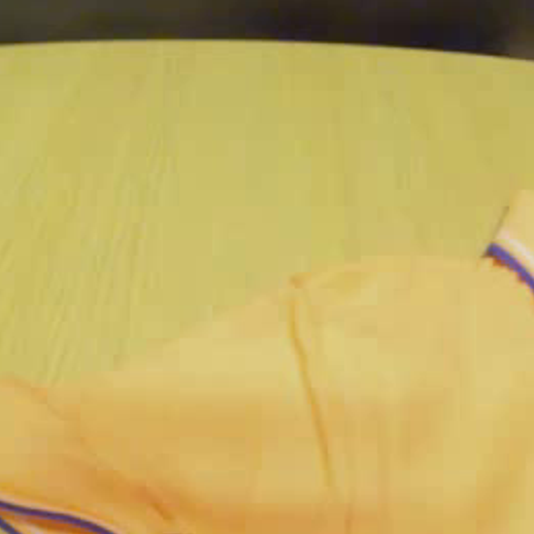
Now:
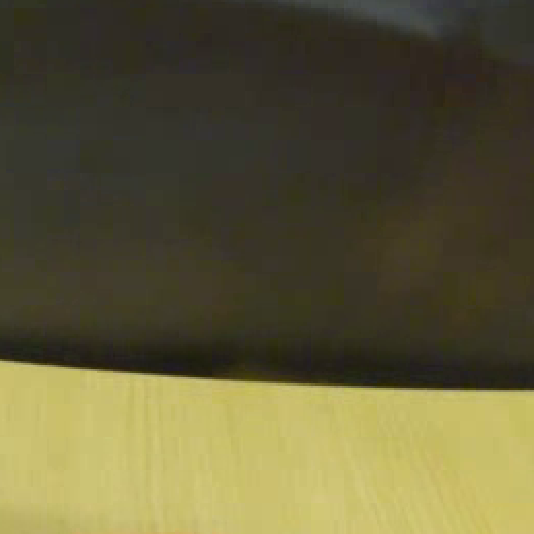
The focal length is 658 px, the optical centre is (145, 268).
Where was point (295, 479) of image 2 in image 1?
[499, 107]
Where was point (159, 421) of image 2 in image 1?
[397, 78]
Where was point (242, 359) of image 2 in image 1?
[449, 49]
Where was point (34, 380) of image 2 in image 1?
[305, 62]
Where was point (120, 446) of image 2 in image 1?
[372, 88]
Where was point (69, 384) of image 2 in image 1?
[330, 64]
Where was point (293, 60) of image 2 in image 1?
out of view
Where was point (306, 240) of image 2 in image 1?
out of view
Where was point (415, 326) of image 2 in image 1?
out of view
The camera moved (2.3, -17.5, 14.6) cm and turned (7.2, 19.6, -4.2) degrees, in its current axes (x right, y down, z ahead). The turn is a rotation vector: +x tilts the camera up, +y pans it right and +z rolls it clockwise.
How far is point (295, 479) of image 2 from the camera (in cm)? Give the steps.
In image 1: (499, 107)
Lens distortion: too large to triangulate
Depth ~ 30.5 cm
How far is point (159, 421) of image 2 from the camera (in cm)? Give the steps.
In image 1: (397, 78)
Lens distortion: too large to triangulate
Depth ~ 32.5 cm
